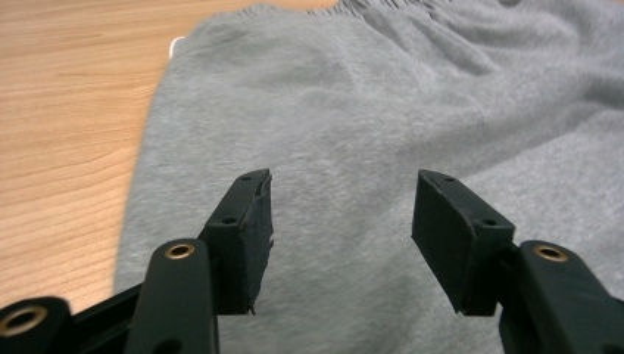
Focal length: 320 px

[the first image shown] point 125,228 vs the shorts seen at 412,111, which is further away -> the shorts seen at 412,111
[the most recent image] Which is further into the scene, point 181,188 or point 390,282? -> point 181,188
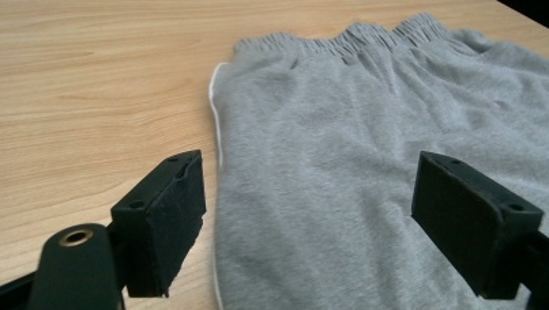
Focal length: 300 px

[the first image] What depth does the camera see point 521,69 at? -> 22.8 cm
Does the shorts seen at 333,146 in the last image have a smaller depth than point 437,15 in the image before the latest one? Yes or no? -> yes
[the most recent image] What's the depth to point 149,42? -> 29.0 cm
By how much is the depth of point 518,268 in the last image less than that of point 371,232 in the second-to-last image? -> 7.6 cm
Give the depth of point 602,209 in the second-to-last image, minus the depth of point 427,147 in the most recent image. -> -7.4 cm
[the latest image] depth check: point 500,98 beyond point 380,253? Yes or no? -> yes
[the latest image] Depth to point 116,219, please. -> 6.6 cm
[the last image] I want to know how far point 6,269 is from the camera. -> 15.0 cm
